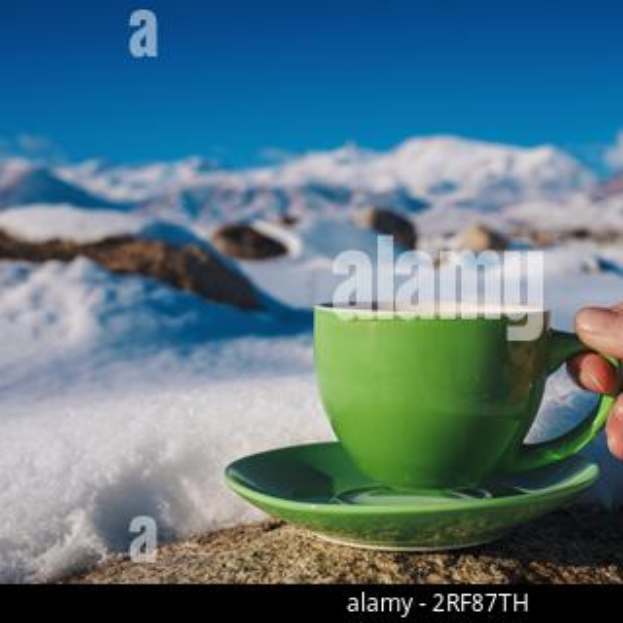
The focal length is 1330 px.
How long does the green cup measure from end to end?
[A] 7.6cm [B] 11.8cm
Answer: B
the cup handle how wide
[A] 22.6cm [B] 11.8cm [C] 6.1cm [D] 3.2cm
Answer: D
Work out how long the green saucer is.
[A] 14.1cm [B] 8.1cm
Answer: A
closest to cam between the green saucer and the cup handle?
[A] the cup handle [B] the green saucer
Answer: B
